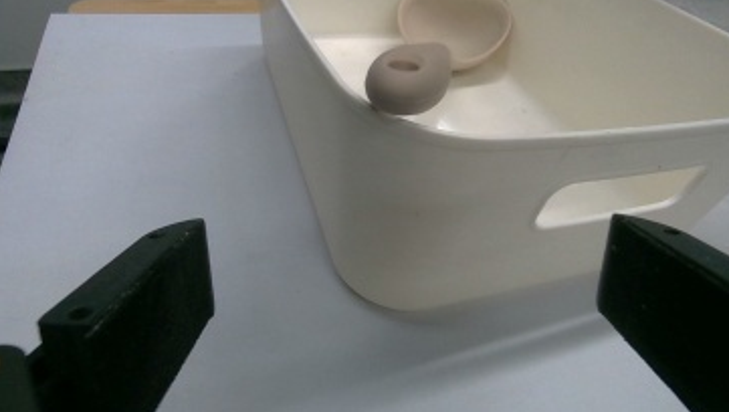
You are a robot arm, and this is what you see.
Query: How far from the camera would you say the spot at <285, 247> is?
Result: 203mm
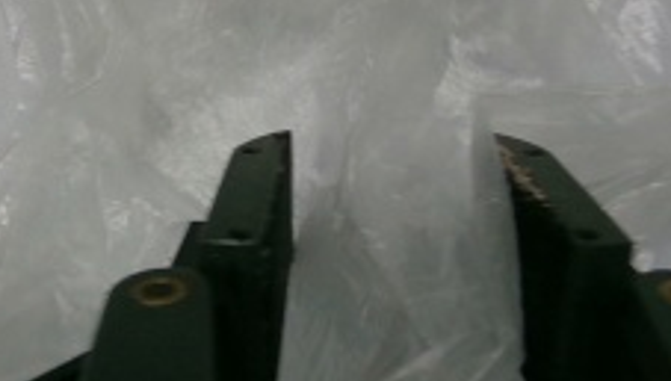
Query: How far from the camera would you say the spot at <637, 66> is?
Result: 140mm
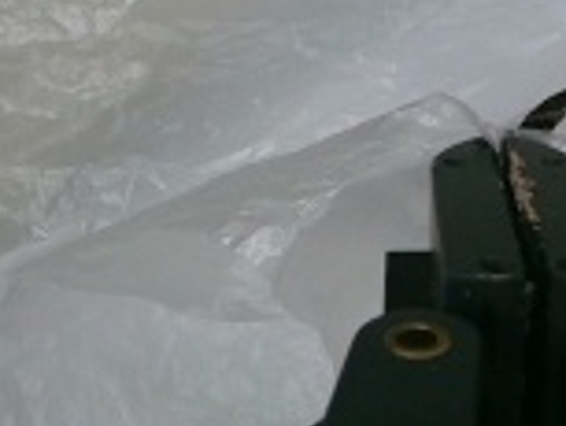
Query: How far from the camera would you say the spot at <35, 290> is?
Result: 242mm
